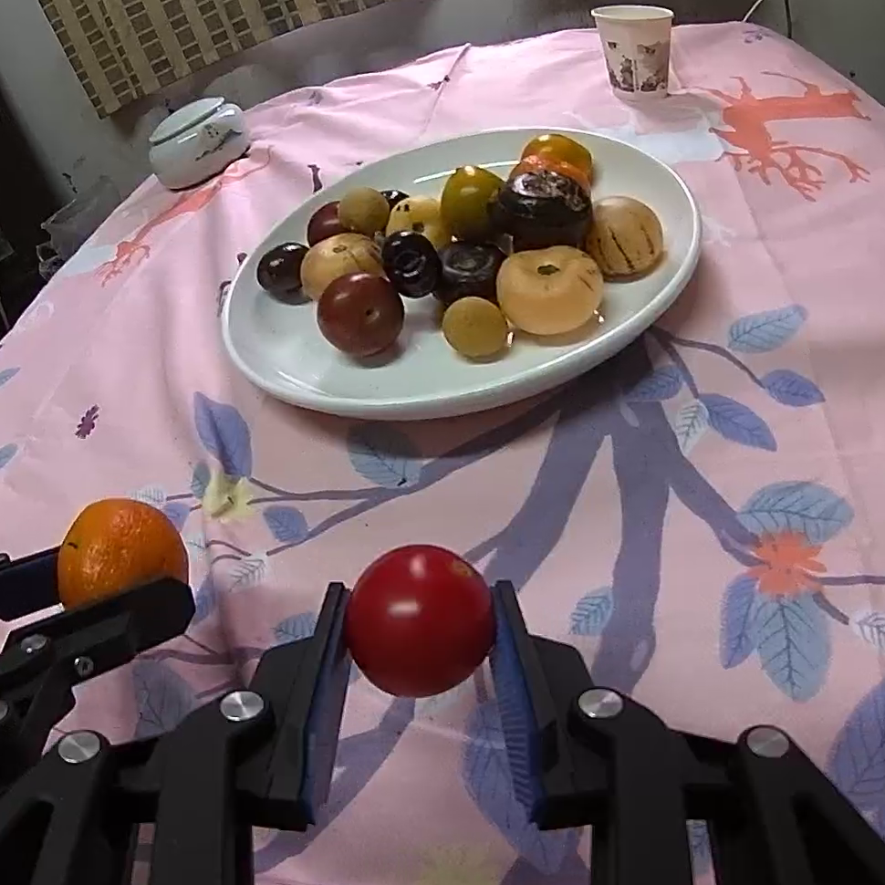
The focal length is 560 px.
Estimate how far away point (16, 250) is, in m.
1.322
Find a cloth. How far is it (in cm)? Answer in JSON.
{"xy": [858, 505], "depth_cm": 15.2}
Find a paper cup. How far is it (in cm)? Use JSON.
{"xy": [636, 36], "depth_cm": 34.0}
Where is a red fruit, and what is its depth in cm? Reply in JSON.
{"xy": [418, 617], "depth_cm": 10.2}
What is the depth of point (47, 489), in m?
0.305
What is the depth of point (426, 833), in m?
0.139
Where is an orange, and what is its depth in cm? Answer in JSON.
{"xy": [119, 546], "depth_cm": 14.0}
